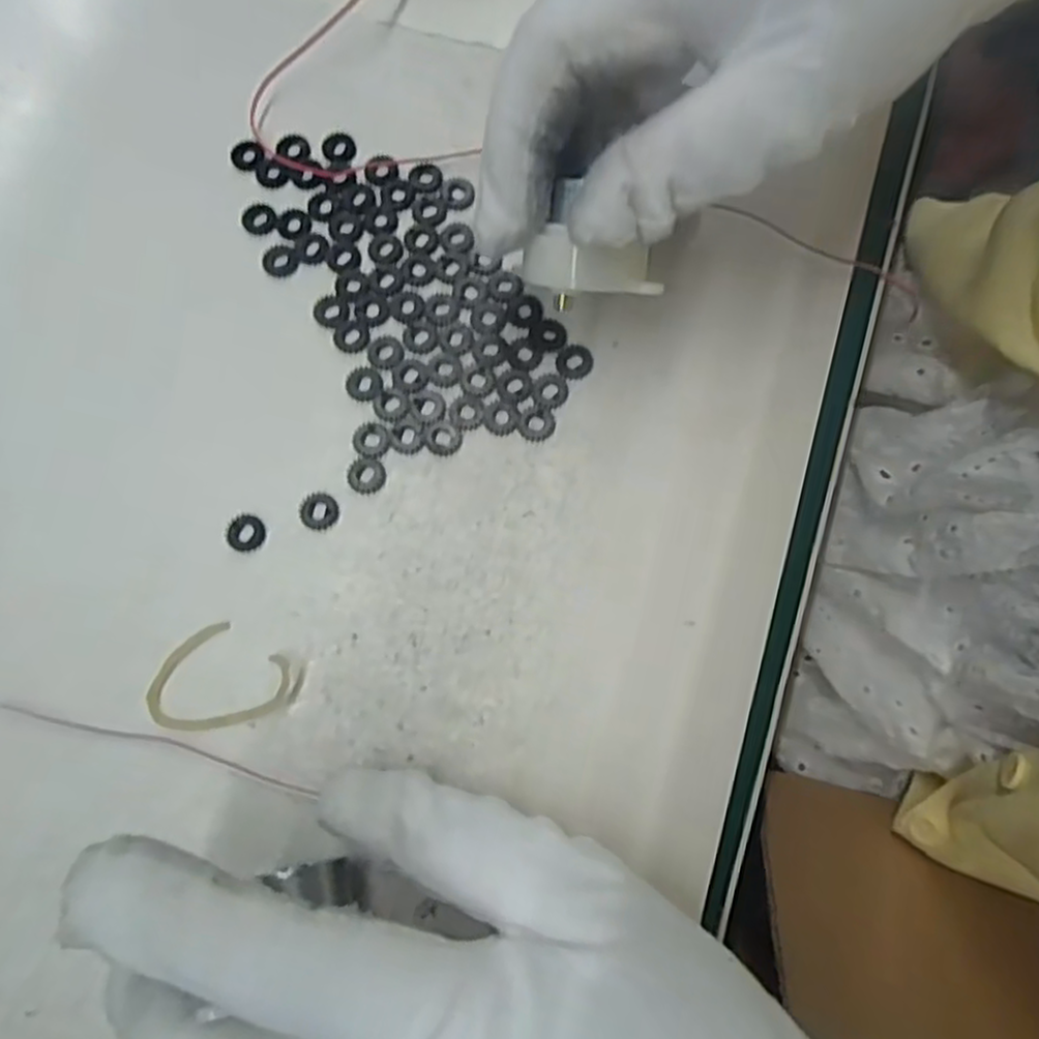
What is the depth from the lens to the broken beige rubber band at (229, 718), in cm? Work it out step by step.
Edge pixels: (150, 683), (302, 682)
Actual size across the line of sight: about 4.0 cm
Size in pixels = sqrt((302 - 150)^2 + (683 - 682)^2) = 152 px
Focal length: about 760 px
Distance from the camera = focal length * actual size / size in pixels = 760 * 4.0 / 152 = 20.0 cm
